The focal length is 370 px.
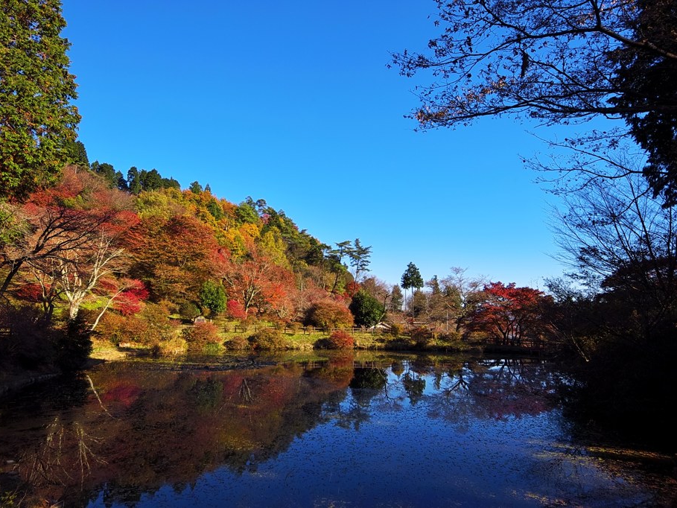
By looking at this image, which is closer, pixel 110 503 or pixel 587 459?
pixel 110 503

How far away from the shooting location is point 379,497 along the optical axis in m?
5.08

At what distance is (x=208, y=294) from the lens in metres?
24.5

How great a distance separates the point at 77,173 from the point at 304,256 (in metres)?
25.3

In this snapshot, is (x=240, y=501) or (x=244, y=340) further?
(x=244, y=340)

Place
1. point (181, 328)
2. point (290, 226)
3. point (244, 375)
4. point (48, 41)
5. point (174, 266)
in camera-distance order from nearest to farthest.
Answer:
point (48, 41) < point (244, 375) < point (181, 328) < point (174, 266) < point (290, 226)

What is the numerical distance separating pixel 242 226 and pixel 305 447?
3557 centimetres

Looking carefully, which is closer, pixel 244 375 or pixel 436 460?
pixel 436 460

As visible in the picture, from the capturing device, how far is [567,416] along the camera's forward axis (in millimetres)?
9776

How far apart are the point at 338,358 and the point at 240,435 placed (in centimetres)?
1320

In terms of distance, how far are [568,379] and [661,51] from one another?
1271cm

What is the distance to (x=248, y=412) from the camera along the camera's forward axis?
8.85 metres

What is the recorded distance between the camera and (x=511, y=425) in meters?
8.81

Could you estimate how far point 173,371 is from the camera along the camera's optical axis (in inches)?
545

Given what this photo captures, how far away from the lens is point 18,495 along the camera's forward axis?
4.26 metres

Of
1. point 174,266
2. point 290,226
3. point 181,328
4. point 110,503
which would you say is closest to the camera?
point 110,503

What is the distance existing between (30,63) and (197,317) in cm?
1739

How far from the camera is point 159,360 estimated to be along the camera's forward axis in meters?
16.2

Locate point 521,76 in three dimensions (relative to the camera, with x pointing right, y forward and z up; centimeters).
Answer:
(207, 421, 201)

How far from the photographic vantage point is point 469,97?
439 cm

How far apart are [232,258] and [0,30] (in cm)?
2300

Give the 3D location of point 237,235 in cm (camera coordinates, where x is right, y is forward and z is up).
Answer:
(-1008, 3606, 189)

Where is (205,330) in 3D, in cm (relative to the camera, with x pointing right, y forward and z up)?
(-758, 2040, -432)
